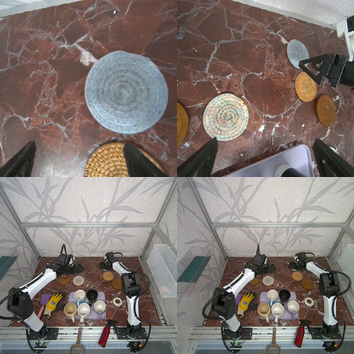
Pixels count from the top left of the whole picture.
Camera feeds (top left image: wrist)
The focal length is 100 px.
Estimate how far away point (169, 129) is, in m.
0.12
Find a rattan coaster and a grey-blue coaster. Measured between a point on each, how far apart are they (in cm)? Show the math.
Rattan coaster: pixel (106, 159), depth ≈ 13.9 cm
Grey-blue coaster: pixel (126, 92), depth ≈ 13.9 cm
Gap across the image ≈ 9.2 cm
Depth gap = 13.9 - 13.9 = 0.0 cm
Total distance = sqrt(gap across the image^2 + depth gap^2) = sqrt(9.2^2 + 0.0^2) = 9.2 cm
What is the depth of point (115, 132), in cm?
14.4
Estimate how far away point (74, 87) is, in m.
0.17
